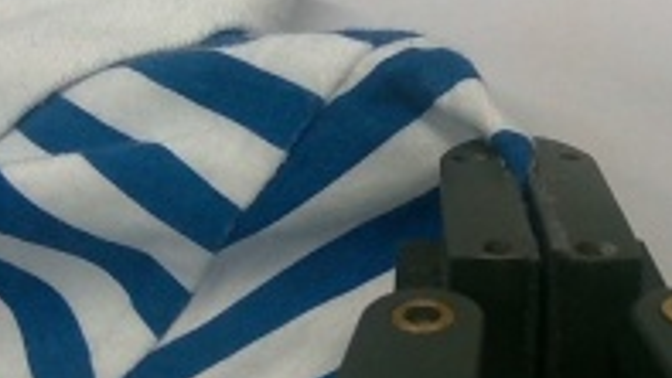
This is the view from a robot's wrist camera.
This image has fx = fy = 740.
Prompt: point (475, 206) further from lens than point (383, 124)
Return a boolean.
Response: false

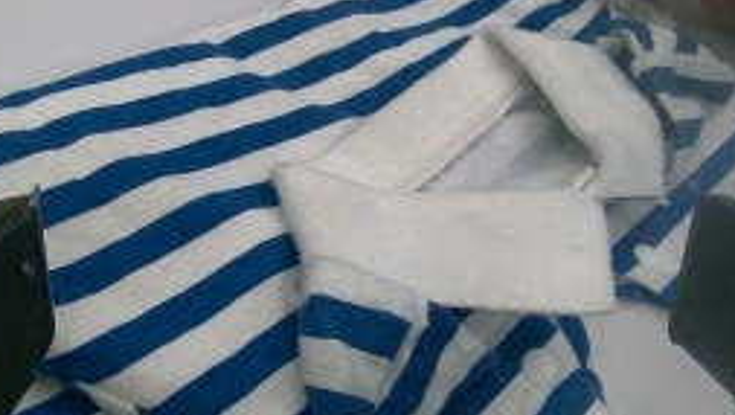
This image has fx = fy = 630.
Prompt: point (463, 97) further from lens than the collar at (463, 239)
Return a boolean.
Response: true

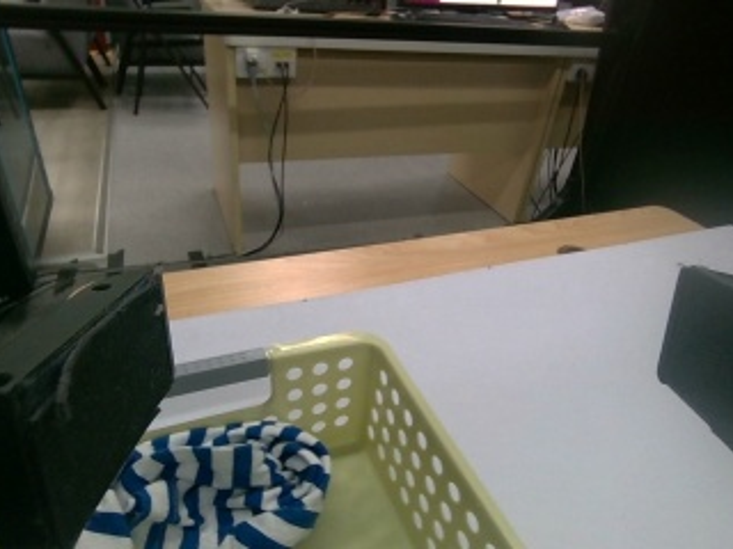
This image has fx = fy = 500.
Prompt: point (232, 387) further from lens than the cloth at (221, 481)
Return a boolean.
Response: true

